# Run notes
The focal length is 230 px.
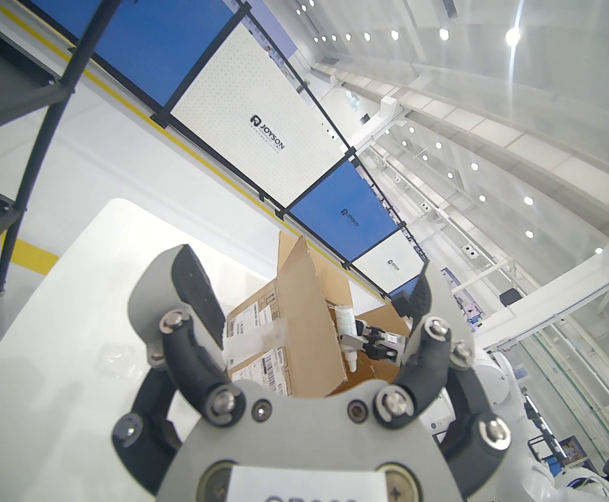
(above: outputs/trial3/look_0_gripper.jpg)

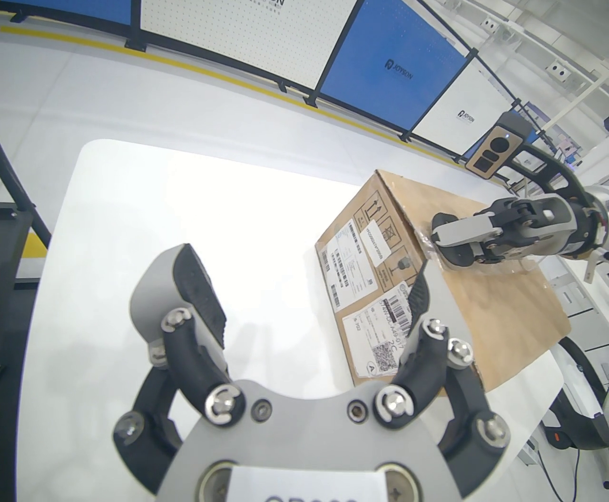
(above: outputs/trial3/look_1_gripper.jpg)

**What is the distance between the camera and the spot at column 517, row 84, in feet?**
11ft, roughly.

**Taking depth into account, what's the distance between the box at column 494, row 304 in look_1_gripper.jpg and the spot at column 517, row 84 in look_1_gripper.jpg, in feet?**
Somewhere around 18ft.

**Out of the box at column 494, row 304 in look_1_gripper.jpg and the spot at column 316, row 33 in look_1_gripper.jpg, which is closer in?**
The box at column 494, row 304 in look_1_gripper.jpg is the nearer one.

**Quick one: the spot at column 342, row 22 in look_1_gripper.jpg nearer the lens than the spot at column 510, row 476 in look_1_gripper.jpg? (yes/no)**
no

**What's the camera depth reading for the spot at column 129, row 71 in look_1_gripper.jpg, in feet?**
Roughly 5ft.

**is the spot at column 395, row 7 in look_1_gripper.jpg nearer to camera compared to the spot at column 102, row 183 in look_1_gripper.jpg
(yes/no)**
no

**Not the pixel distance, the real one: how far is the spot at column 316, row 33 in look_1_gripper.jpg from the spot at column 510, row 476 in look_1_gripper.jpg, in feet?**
11ft

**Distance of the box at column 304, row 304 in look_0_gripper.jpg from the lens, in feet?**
I'd estimate 1ft.

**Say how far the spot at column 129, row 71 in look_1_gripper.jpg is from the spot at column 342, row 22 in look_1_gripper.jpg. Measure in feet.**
I get 5ft.

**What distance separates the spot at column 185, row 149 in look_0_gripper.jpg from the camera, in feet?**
Around 7ft.

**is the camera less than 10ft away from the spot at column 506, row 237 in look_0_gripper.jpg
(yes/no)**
no

